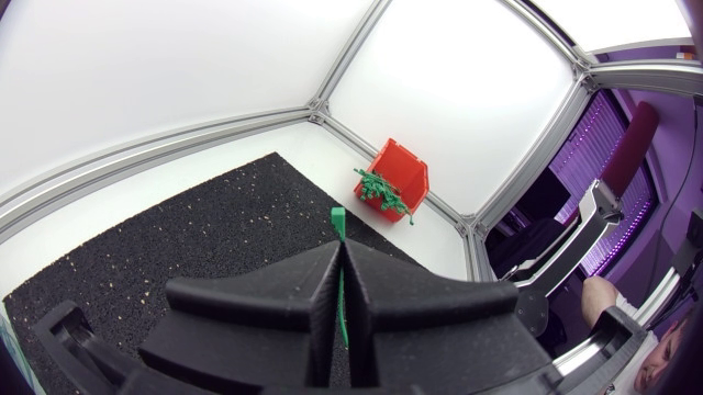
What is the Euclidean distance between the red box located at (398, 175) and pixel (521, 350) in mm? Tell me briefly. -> Going straight from the red box located at (398, 175) to pixel (521, 350) covers 725 millimeters.
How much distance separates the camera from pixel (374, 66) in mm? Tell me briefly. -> The camera is separated from pixel (374, 66) by 771 millimeters.
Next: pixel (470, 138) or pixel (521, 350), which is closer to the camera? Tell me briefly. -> The nearer to the camera, of pixel (470, 138) and pixel (521, 350), is pixel (521, 350).
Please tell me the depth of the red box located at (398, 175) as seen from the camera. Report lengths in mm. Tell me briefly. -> The red box located at (398, 175) lies at roughly 736 millimeters from the camera.
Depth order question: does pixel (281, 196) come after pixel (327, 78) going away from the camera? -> No.
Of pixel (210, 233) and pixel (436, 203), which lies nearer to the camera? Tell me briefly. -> Depth-wise, of pixel (210, 233) and pixel (436, 203), the nearer is pixel (210, 233).
